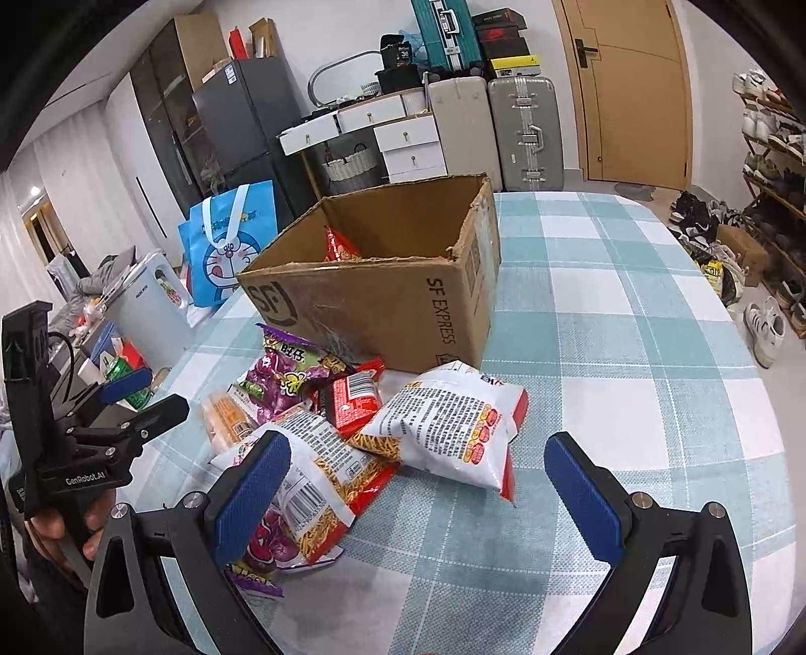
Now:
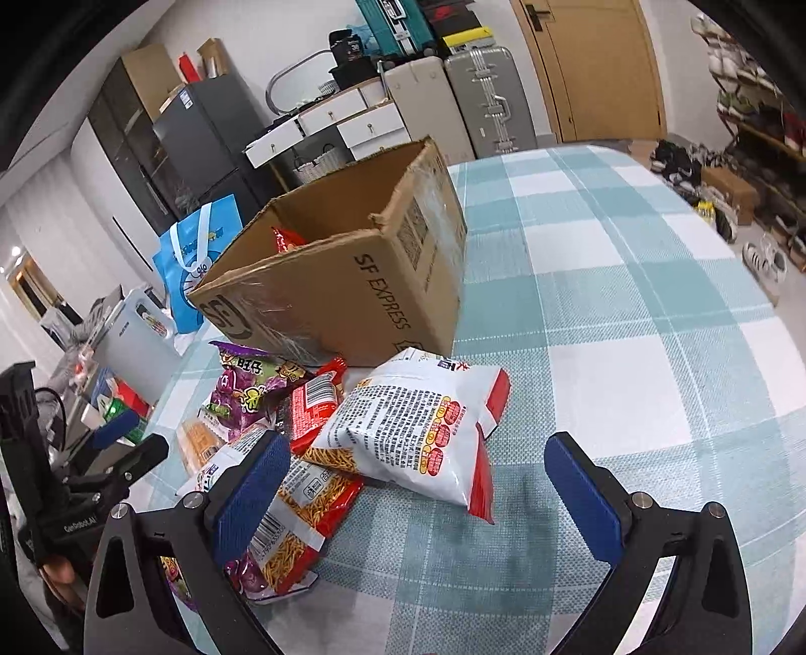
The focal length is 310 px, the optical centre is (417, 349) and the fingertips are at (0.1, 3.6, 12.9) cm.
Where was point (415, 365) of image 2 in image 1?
[461, 376]
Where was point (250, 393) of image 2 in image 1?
[290, 378]
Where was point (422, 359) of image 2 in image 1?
[467, 372]
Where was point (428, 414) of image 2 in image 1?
[473, 416]
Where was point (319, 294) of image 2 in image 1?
[382, 302]
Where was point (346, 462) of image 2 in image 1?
[391, 449]
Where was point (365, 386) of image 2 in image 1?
[416, 387]
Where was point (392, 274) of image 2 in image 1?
[454, 298]
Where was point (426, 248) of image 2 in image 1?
[478, 278]
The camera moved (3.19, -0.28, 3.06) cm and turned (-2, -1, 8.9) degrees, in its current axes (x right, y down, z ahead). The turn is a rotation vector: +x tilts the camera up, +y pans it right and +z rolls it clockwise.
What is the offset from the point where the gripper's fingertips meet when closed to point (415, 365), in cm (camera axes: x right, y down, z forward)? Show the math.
Same point in image 1: (461, 376)
Lens distortion: small
Corrected for the turn = (461, 376) rotated by (2, 1, -8.9) degrees = (469, 358)
Disparity in x = 469 - 415 = 54 px
Pixels from centre = 469 - 417 = 52 px
Depth = (focal length * move right - pixels from centre * move ahead) / disparity = (310 * 3.19 - 52 * 3.06) / 54 = (988.9 - 159.12) / 54 = 829.78 / 54 = 15.4 cm
Right of the camera = (x - centre x) * depth / focal length = (415 - 417) * 15.4 / 310 = -0.1 cm
Down from the camera = (y - centre y) * depth / focal length = (365 - 349) * 15.4 / 310 = 0.8 cm
From the fingertips = (right, down, depth) - fingertips = (-0.1, 0.8, 15.4) - (0.1, 3.6, 12.9) = (-0.2, -2.8, 2.5) cm
Between the fingers? no
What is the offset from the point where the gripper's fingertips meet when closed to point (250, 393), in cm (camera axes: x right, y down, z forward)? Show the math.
Same point in image 1: (290, 378)
Lens distortion: too large to triangulate
Depth ≈ 21.2 cm
Right of the camera ≈ -12.9 cm
Down from the camera ≈ 3.4 cm
From the fingertips = (right, down, depth) - fingertips = (-12.9, 3.4, 21.2) - (0.1, 3.6, 12.9) = (-13.0, -0.2, 8.3) cm
Between the fingers? no
